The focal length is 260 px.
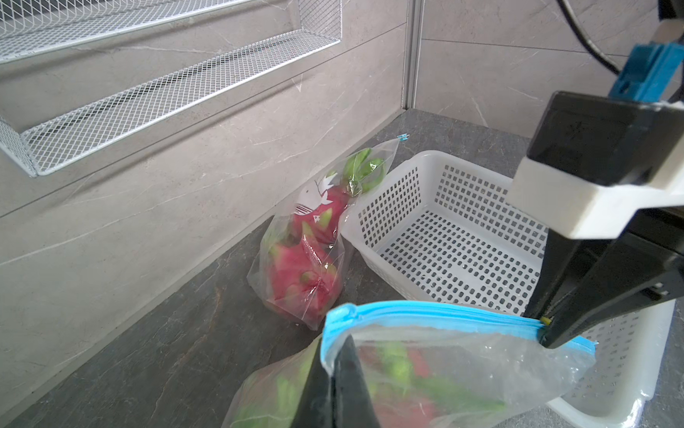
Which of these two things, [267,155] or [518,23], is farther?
[518,23]

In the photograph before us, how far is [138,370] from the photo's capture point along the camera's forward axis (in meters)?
0.383

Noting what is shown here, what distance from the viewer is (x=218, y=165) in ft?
1.573

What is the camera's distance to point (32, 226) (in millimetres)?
323

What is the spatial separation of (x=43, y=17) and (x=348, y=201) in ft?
1.262

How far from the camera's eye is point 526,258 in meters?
0.447

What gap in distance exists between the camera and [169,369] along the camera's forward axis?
0.381m

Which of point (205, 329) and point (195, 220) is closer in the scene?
point (205, 329)

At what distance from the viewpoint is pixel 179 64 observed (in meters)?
0.374

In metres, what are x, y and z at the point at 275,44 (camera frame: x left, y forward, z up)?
(0.115, 0.431, 0.272)

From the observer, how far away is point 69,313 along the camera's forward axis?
15.46 inches

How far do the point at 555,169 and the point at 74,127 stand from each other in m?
0.434

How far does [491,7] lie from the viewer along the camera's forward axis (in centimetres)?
64.5

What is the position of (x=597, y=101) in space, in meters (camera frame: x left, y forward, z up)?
(-0.088, 0.091, 0.037)

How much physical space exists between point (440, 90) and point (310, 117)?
1.595 ft

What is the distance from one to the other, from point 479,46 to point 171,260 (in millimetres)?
894

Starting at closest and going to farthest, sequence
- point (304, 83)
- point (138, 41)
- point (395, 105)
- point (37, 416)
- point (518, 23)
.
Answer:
point (138, 41), point (37, 416), point (304, 83), point (518, 23), point (395, 105)

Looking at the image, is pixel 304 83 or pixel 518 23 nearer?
pixel 304 83

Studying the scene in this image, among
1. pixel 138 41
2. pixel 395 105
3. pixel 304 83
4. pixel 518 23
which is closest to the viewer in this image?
pixel 138 41

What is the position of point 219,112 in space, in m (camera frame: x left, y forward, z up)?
(0.214, 0.443, 0.168)

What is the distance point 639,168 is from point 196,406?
18.42 inches

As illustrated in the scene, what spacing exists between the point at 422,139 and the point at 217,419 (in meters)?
0.713

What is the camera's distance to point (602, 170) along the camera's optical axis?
0.090m
